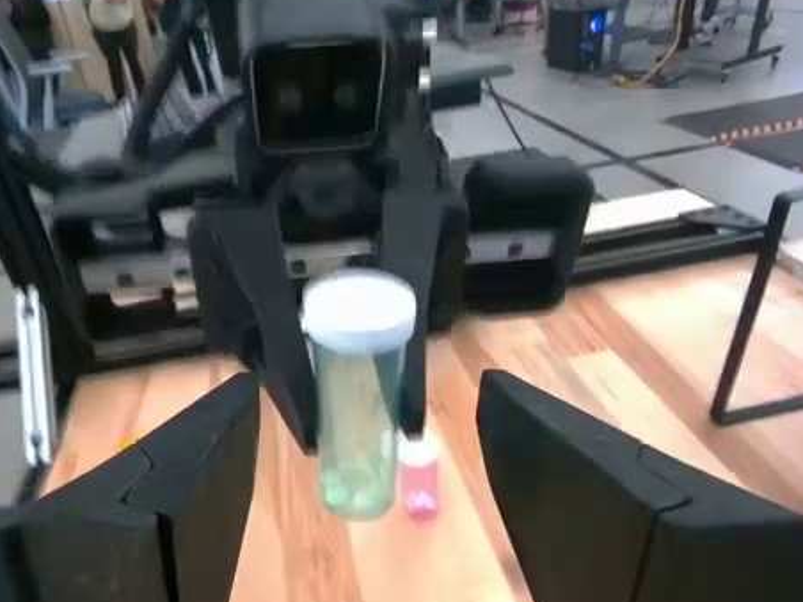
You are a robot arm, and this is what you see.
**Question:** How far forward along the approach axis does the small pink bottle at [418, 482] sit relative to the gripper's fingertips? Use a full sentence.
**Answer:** Along where the gripper points, the separation between its tips and the small pink bottle at [418, 482] is 0.219 meters.

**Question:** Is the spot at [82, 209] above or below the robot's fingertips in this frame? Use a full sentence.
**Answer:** The spot at [82, 209] appears above the robot's fingertips in the frame.

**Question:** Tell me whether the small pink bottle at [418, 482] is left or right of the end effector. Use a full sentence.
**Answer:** The side of the gripper that the small pink bottle at [418, 482] is on is the right.

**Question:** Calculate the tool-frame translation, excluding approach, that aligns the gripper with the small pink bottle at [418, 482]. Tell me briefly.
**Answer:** Shift 0.056 meters right and 0.194 meters down.

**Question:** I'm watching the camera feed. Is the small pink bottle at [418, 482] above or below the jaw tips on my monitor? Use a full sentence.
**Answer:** In the image, the small pink bottle at [418, 482] is below the jaw tips.

